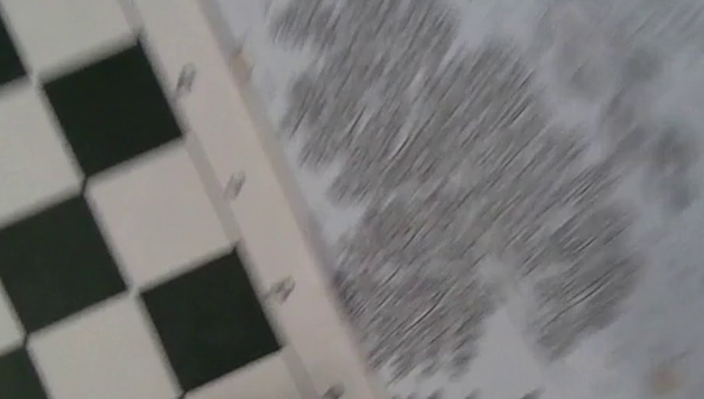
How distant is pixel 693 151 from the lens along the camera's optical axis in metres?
0.229

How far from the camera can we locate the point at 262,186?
0.718 feet

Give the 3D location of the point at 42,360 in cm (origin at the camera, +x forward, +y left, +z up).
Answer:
(20.9, 9.8, -5.1)

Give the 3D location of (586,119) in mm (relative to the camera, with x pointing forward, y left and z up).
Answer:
(228, -80, 27)

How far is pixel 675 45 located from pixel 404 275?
0.403 ft

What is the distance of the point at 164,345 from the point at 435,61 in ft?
0.420

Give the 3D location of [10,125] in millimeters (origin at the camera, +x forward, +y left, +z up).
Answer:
(217, 108, 23)

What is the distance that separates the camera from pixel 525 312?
0.220 m

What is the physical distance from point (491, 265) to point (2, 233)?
0.158 meters

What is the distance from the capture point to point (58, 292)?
8.34 inches

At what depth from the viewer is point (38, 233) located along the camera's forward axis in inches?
8.41

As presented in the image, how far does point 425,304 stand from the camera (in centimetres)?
21.9

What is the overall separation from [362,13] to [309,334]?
107 mm

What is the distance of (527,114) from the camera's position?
22.7 centimetres

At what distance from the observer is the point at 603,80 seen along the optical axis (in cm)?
22.9

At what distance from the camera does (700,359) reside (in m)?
0.221

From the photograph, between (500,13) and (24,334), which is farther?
(500,13)

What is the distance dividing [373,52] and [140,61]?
7.5cm

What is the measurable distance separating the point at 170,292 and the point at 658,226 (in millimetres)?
164
